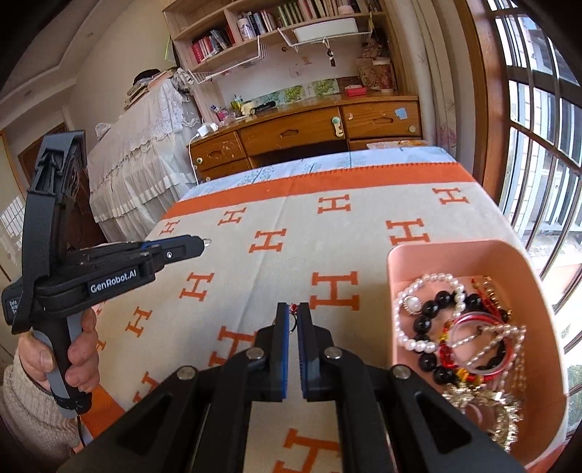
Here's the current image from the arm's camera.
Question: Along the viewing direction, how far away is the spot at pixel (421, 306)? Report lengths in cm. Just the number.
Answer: 15.6

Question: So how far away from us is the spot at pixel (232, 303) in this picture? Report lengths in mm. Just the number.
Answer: 227

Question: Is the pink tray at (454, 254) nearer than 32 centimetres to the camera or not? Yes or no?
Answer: yes

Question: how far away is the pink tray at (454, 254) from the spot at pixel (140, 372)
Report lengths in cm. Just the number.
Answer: 33.9

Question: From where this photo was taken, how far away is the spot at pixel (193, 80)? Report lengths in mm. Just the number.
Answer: 933

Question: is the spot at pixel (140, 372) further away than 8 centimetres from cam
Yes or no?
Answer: yes

